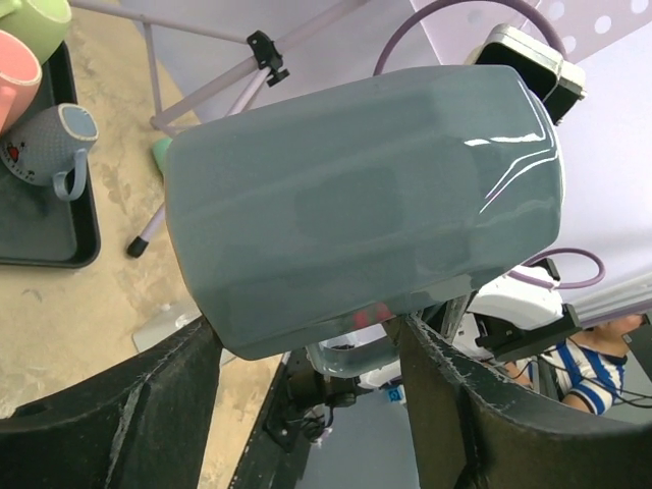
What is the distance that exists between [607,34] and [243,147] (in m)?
0.640

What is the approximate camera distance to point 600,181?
2.535ft

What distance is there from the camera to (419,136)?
0.116 meters

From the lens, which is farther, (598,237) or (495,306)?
(598,237)

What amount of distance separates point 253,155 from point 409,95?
0.152ft

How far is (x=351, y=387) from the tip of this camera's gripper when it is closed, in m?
0.566

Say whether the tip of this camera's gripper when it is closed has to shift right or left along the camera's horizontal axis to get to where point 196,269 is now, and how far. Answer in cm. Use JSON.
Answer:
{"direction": "left", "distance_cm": 2.9}

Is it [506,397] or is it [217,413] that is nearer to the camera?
[506,397]

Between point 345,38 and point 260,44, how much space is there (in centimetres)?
19.5

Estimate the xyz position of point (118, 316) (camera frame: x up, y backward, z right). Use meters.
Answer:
(-0.086, -0.523, -0.246)

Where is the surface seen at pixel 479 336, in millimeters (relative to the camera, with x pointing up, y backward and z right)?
(-122, -572, 203)

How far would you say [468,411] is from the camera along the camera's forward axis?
75 millimetres

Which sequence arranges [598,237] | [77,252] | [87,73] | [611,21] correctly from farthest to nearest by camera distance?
[598,237]
[87,73]
[611,21]
[77,252]

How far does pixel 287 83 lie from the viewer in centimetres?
78.6

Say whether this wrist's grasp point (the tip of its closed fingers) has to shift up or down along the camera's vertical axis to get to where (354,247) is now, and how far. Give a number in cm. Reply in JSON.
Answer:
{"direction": "up", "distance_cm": 2.5}

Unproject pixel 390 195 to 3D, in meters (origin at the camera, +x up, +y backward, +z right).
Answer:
(0.013, -0.115, 0.017)

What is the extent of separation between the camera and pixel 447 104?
0.390ft

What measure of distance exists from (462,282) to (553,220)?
0.105ft

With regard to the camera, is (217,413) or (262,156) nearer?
(262,156)

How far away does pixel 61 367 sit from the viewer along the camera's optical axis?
44.4cm

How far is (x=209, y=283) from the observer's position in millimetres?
117

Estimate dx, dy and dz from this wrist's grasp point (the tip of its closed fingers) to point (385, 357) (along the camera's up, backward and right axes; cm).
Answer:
(-2.2, -3.8, 3.0)

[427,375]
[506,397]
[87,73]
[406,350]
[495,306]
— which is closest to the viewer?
[506,397]

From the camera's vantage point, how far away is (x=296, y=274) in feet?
0.384

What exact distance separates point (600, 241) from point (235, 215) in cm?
90.0

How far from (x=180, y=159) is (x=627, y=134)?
2.743 ft

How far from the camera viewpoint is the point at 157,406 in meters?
0.090
